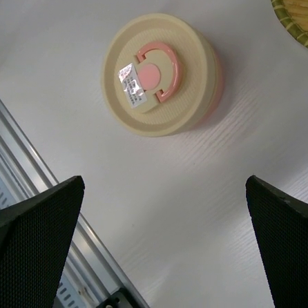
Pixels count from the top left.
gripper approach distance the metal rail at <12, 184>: 15.2 centimetres
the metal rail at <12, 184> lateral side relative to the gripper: left
